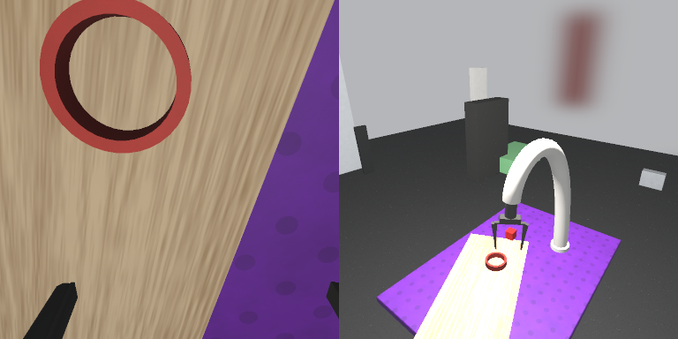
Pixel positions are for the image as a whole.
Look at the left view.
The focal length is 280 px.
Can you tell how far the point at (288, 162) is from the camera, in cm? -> About 22.0 centimeters from the camera.
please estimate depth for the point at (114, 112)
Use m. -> About 0.210 meters.
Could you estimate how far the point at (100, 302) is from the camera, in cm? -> Its depth is about 29.6 centimeters.
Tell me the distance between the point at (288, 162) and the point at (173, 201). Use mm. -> Best guess: 98 millimeters.
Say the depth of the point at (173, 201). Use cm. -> 24.0 centimeters or so.
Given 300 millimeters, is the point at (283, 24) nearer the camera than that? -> yes
